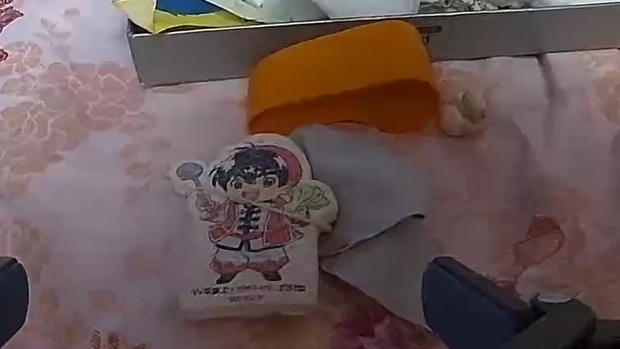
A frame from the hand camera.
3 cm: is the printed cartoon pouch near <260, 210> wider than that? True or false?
True
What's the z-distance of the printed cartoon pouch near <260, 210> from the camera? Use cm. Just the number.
26.2
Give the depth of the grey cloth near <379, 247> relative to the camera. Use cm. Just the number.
24.3
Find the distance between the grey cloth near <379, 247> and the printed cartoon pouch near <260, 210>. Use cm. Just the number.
5.3
